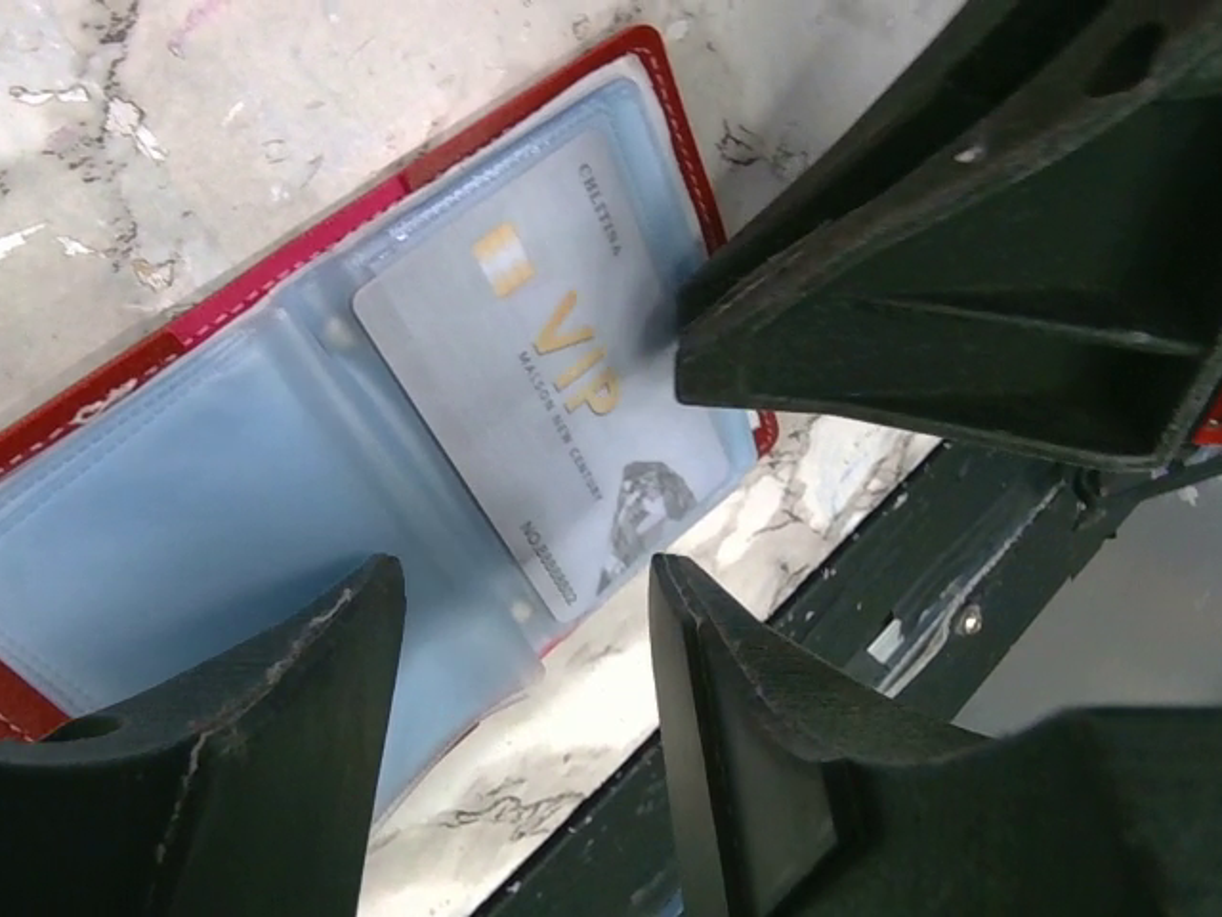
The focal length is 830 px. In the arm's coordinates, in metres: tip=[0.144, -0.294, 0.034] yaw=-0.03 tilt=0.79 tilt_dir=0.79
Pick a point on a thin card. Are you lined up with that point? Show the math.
Thin card: at (518, 314)
Going straight down, the gripper lands at: (486, 544)
Offset right in the image ≈ 0.007 m
Offset up in the image ≈ 0.044 m
Image right, in the arm's axes = (cos(yaw), sin(yaw)) = (cos(-0.03), sin(-0.03)) = (1.000, -0.030)
Image up, in the arm's axes = (-sin(yaw), cos(yaw)) = (0.030, 1.000)
Move = offset right × image right + offset up × image up = 0.007 × (1.000, -0.030) + 0.044 × (0.030, 1.000) = (0.008, 0.044) m
Target = tip + move = (0.144, -0.294) + (0.008, 0.044) = (0.152, -0.250) m
Distance to move = √(0.008² + 0.044²) = 0.045 m
Lined up (within 0.02 m)? 0.045 ≥ 0.02, so no
